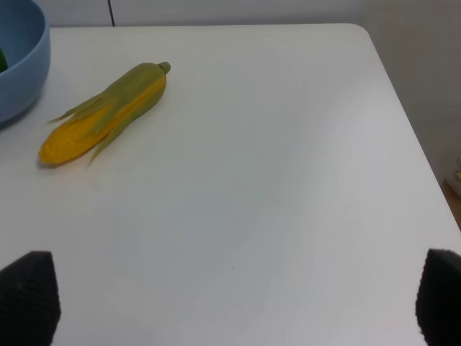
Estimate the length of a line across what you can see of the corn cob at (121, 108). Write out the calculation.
Real size: about 17.1 cm
Opposite edges: (40, 160), (166, 80)
Apparent size = sqrt((166 - 40)^2 + (160 - 80)^2) = 149 px
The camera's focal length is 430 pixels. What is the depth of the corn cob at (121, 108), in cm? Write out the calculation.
Depth = focal length * real size / apparent size = 430 * 17.1 / 149 = 49.3 cm
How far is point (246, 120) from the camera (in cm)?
51.4
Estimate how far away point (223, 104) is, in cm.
53.3
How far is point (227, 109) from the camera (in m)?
0.527
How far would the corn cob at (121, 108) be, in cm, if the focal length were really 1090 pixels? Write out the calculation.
Depth = focal length * real size / apparent size = 1090 * 17.1 / 149 = 125.1 cm
